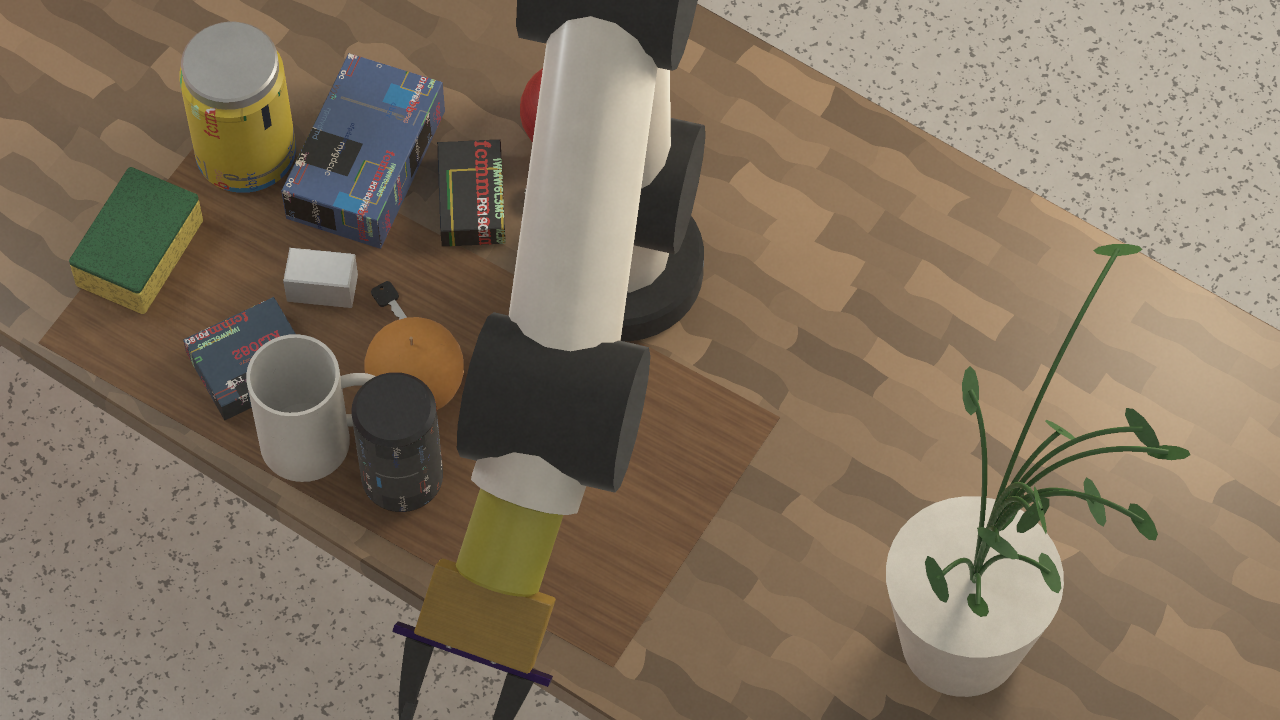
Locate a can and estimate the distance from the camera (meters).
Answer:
(397, 441), 2.682 meters

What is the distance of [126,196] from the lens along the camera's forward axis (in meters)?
2.88

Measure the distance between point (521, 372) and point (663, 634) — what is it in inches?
15.63

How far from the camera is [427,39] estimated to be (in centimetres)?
300.7

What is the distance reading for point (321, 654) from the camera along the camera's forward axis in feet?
11.37

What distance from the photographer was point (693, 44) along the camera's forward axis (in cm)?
300.5

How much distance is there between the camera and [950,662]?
262.1 cm

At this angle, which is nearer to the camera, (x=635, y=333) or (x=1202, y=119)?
(x=635, y=333)

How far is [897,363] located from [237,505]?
94.1 cm

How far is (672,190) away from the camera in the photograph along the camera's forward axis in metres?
2.70

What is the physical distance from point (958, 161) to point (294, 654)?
928mm

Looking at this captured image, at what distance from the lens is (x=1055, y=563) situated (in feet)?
8.64

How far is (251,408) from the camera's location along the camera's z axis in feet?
9.29

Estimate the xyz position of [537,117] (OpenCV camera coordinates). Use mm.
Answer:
(-73, -173, 2477)

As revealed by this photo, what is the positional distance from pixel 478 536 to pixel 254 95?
52.9cm

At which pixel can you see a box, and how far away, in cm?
(234, 352), 282.8 cm

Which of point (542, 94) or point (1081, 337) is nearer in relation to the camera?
point (542, 94)

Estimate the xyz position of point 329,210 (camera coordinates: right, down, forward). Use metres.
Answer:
(-0.258, -0.124, 2.878)

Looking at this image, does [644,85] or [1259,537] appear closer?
[644,85]
